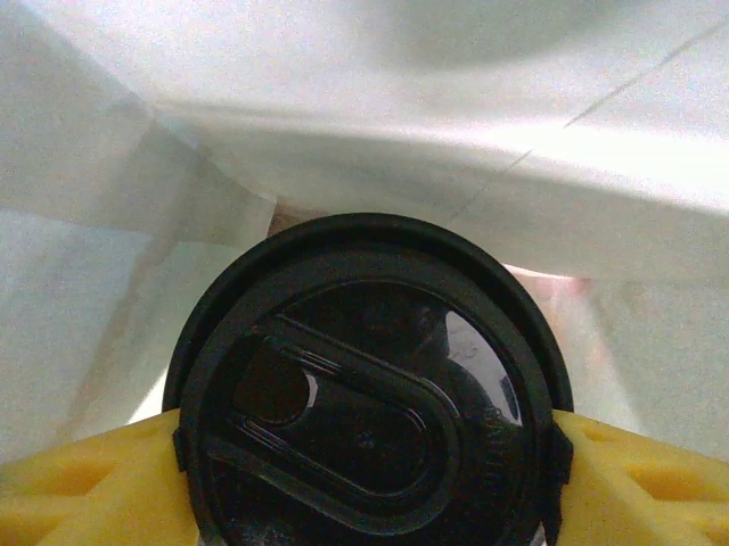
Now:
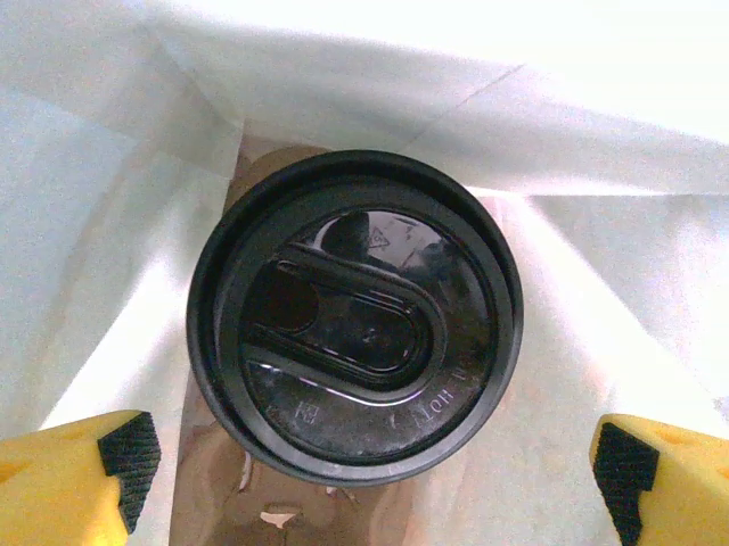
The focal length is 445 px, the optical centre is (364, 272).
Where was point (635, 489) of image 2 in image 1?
on the gripper
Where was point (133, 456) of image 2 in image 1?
on the gripper
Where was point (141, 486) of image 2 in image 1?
on the gripper
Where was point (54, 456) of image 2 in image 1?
on the gripper
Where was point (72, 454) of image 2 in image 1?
on the gripper
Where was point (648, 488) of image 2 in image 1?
on the gripper
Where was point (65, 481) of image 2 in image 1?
on the gripper
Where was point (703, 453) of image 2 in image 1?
on the gripper
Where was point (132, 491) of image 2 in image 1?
on the gripper
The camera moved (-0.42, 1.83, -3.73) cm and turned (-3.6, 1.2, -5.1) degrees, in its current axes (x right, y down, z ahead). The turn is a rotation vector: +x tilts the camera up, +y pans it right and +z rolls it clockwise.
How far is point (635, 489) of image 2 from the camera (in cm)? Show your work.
Match in image 1: it moves with the camera, so can't triangulate
Depth by eye ≈ 7.8 cm
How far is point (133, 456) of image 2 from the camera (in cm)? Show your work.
Match in image 1: it moves with the camera, so can't triangulate
Depth by eye ≈ 8.6 cm
